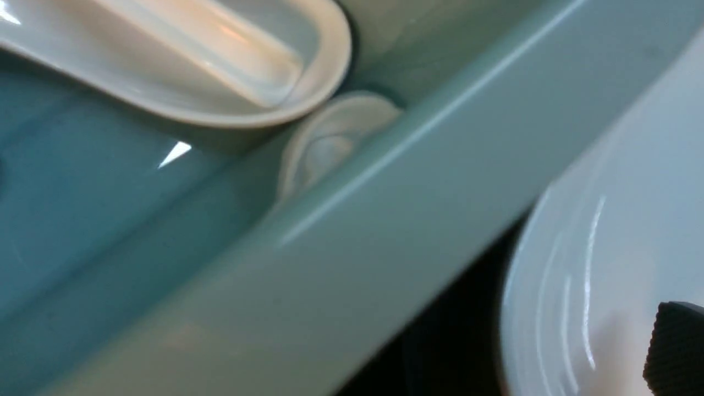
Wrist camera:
the surface at column 646, row 372 distance from lens: 104 millimeters.
the surface at column 644, row 158 depth estimate: 140 millimeters.
the surface at column 655, row 223 camera range: 140 millimeters.
the surface at column 652, row 121 z distance from camera: 141 millimeters.
nearer item, the surface at column 677, row 268 vs the surface at column 653, row 350: The surface at column 653, row 350.
the surface at column 645, row 164 camera range: 140 millimeters.
the surface at column 655, row 223 to the surface at column 653, row 350 dist: 51 millimeters.
direct distance the surface at column 652, row 121–the surface at column 645, row 164: 13 millimeters.
